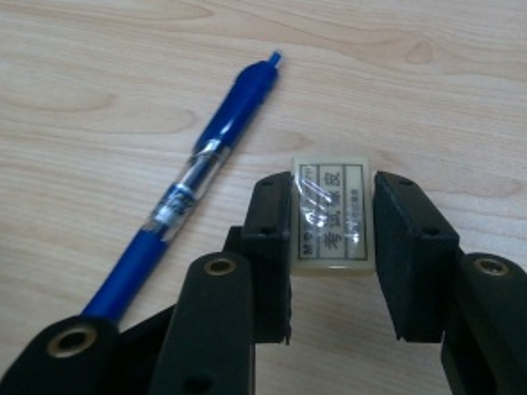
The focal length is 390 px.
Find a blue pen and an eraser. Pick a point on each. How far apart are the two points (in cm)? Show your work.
Blue pen: pixel (192, 177), depth: about 14.6 cm
Eraser: pixel (331, 210), depth: about 10.0 cm
Difference in the image plane: about 4.9 cm
Depth difference = 14.6 - 10.0 = 4.6 cm
Distance = sqrt(difference in the image plane^2 + depth difference^2) = sqrt(4.9^2 + 4.6^2) = 6.7 cm
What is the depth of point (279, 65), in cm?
17.9
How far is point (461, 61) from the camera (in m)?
0.174
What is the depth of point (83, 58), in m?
0.189
